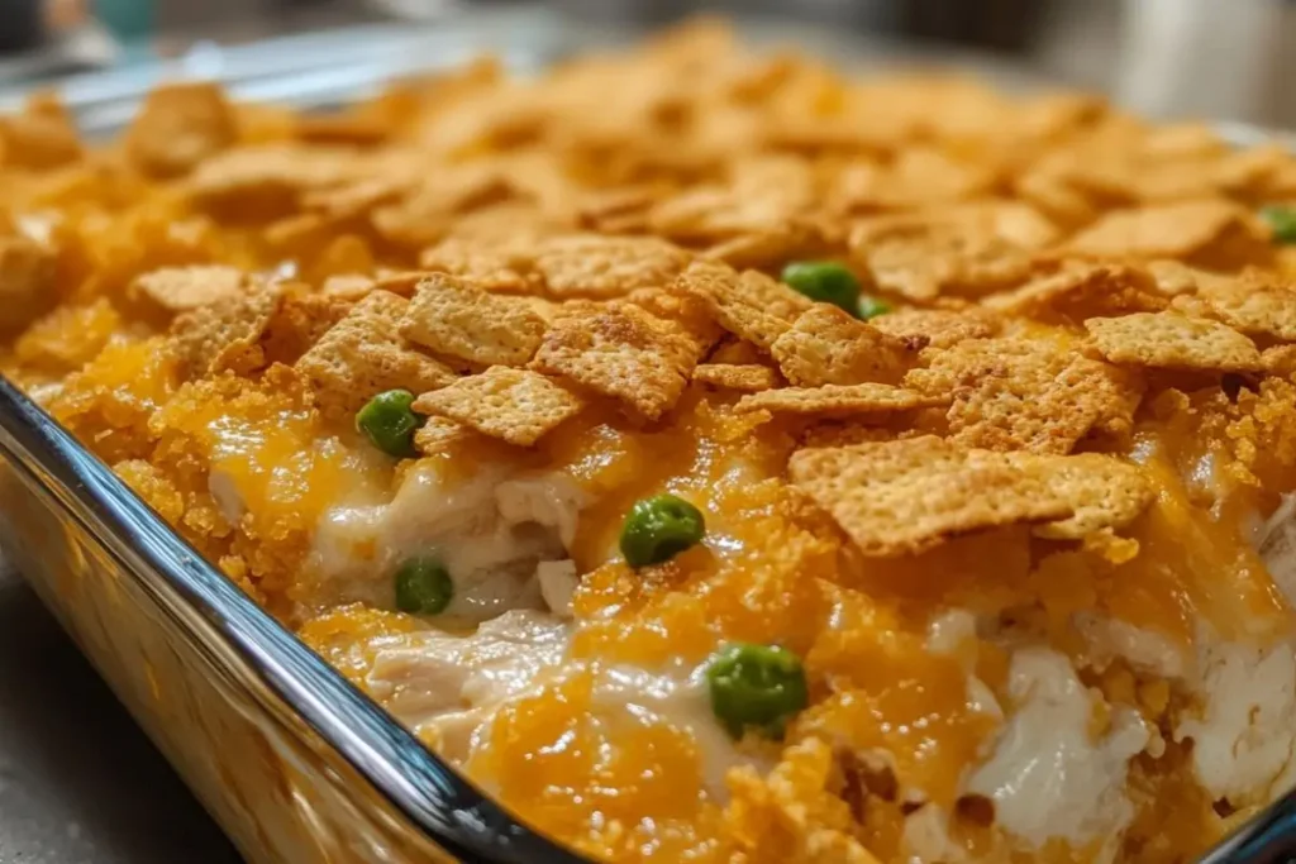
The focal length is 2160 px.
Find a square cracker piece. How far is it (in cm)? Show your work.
Position in the image: (920, 492)
Edges: (794, 482), (1073, 507)
Span in the image = sqrt((1073 - 794)^2 + (507 - 482)^2) = 280 px
Real span: about 2.4 cm
Depth = focal length * real span / span in the image = 2160 * 2.4 / 280 = 18.5 cm
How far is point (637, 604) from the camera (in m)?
0.19
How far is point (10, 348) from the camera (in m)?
0.25
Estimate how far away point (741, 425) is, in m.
0.20
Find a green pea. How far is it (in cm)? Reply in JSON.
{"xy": [757, 688], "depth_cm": 17.6}
